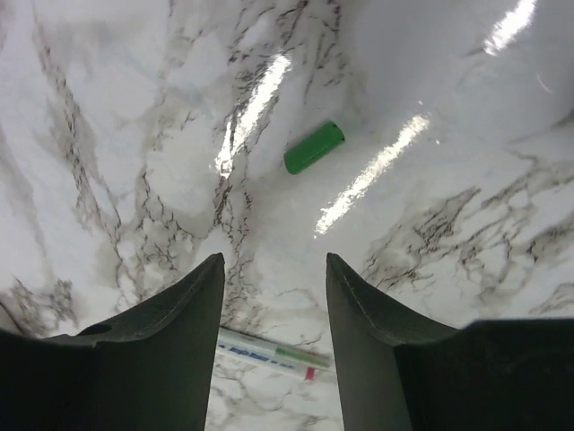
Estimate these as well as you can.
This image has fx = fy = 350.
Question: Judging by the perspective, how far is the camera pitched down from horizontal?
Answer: 52°

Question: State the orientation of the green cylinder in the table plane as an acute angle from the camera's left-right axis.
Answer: 40°

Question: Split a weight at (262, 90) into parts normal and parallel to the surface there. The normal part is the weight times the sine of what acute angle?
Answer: 90°

